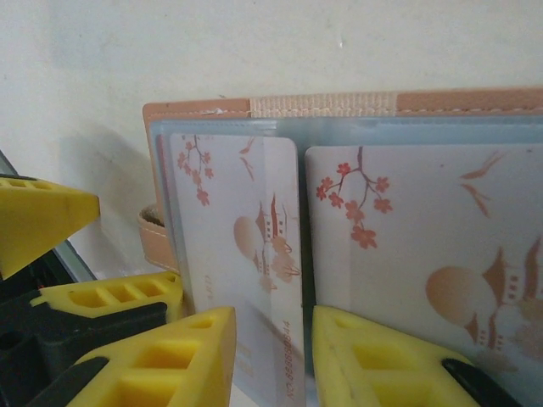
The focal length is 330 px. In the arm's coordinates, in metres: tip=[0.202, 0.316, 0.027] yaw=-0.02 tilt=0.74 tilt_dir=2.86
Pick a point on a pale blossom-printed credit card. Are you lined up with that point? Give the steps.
Pale blossom-printed credit card: pixel (238, 246)
Where the gripper would land if lowered straight down: (278, 319)
Offset right in the image ≈ -0.015 m
Offset up in the image ≈ 0.018 m
Image right, in the arm's axes = (cos(yaw), sin(yaw)) = (cos(-0.02), sin(-0.02)) = (1.000, -0.020)
Image up, in the arm's axes = (-sin(yaw), cos(yaw)) = (0.020, 1.000)
Move = offset right × image right + offset up × image up = -0.015 × (1.000, -0.020) + 0.018 × (0.020, 1.000) = (-0.015, 0.018) m
New position = tip + move = (0.202, 0.316) + (-0.015, 0.018) = (0.187, 0.334) m
Distance to move = √((-0.015)² + 0.018²) = 0.023 m
Lined up (within 0.02 m)? 0.023 ≥ 0.02, so no
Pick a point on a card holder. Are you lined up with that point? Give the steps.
Card holder: pixel (339, 105)
Where the gripper would land if lowered straight down: (278, 319)
Offset right in the image ≈ 0.010 m
Offset up in the image ≈ 0.058 m
Image right, in the arm's axes = (cos(yaw), sin(yaw)) = (cos(-0.02), sin(-0.02)) = (1.000, -0.020)
Image up, in the arm's axes = (-sin(yaw), cos(yaw)) = (0.020, 1.000)
Move = offset right × image right + offset up × image up = 0.010 × (1.000, -0.020) + 0.058 × (0.020, 1.000) = (0.011, 0.058) m
New position = tip + move = (0.202, 0.316) + (0.011, 0.058) = (0.213, 0.374) m
Distance to move = √(0.011² + 0.058²) = 0.059 m
Lined up (within 0.02 m)? 0.059 ≥ 0.02, so no
